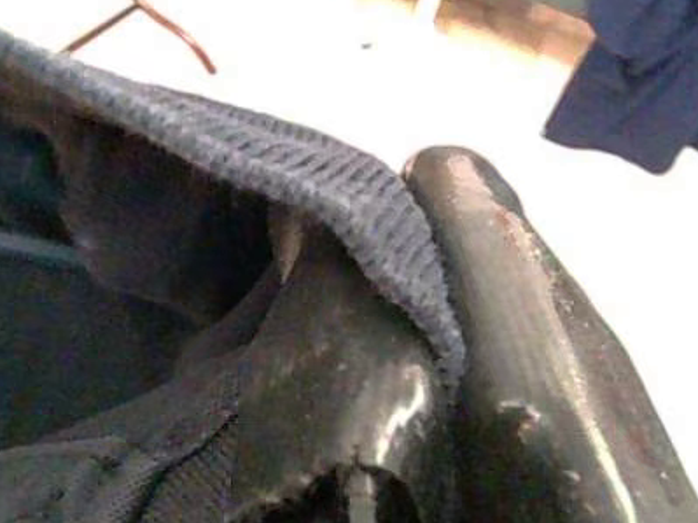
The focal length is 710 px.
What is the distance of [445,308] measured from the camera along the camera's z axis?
2.40 inches

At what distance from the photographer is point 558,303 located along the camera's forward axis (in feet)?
0.213

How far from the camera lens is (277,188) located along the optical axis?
0.061 m

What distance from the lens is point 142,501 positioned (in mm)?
83

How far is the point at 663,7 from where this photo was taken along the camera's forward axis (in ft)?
3.246

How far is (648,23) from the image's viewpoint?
100.2cm
